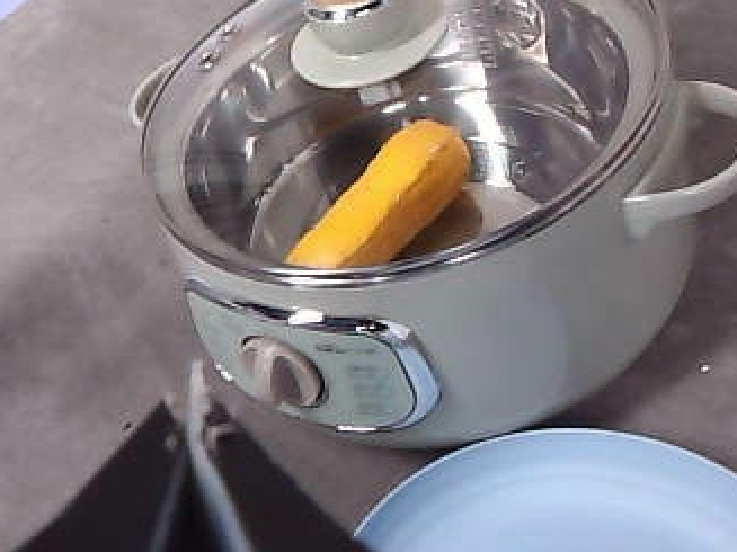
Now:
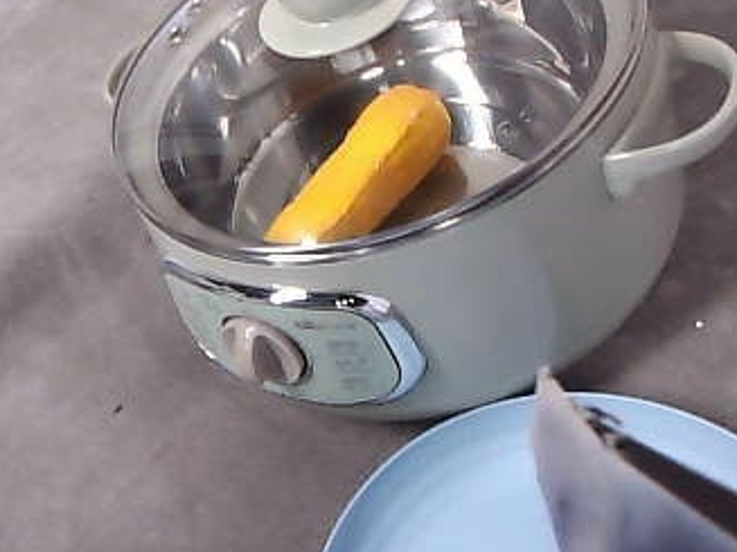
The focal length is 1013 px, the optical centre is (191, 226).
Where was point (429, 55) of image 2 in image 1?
[452, 93]
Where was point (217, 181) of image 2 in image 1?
[238, 204]
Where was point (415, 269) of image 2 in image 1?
[434, 299]
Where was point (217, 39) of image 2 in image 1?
[247, 65]
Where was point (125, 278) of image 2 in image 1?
[139, 296]
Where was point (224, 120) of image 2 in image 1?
[249, 143]
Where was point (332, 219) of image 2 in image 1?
[352, 246]
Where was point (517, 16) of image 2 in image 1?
[540, 60]
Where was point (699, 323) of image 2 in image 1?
[705, 367]
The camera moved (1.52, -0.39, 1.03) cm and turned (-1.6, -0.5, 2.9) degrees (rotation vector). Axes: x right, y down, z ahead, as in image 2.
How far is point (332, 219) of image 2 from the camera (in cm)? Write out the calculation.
In image 1: (352, 246)
Lens distortion: small
Without the rotation = (352, 246) rotated by (1.6, 0.5, -2.9) degrees = (361, 209)
Shift in x = 361 - 332 = 29 px
Pixels from centre = 361 - 191 = 170 px
Depth = (focal length * move right - pixels from centre * move ahead) / shift = (1013 * 1.52 - 170 * 1.03) / 29 = (1539.76 - 175.1) / 29 = 1364.66 / 29 = 47.1 cm
